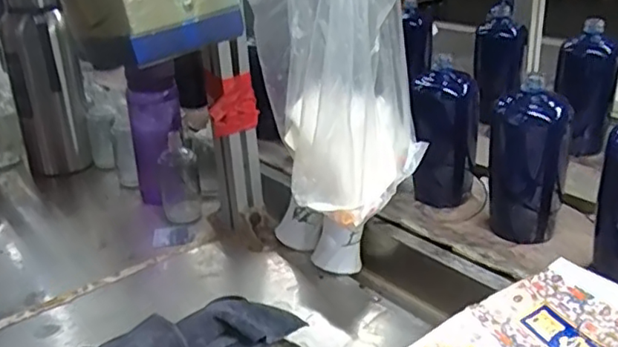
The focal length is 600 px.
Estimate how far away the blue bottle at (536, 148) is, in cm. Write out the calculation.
Endpoints: (536, 74), (518, 244)
Physical size ≈ 19.5 cm
Size in pixels = √((536 − 518)² + (244 − 74)²) = 171 px
Depth = focal length × physical size / size in pixels = 600 × 19.5 / 171 = 68.4 cm
